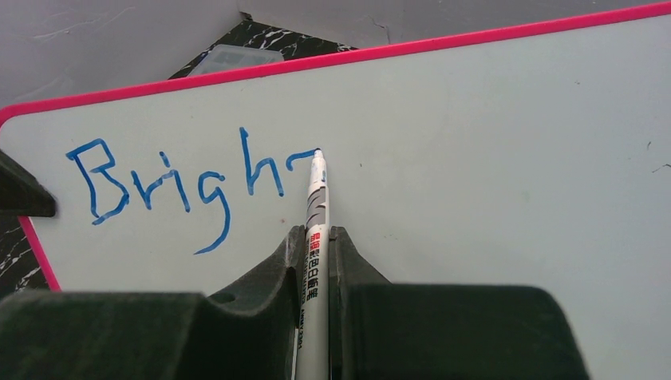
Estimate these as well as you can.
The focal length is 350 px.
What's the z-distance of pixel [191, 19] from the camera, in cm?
69.4 cm
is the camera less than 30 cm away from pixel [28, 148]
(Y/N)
Y
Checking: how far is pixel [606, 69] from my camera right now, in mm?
171 mm
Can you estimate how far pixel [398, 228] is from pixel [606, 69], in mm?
132 mm
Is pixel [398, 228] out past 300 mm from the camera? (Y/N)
N
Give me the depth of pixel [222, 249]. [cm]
20.5 cm
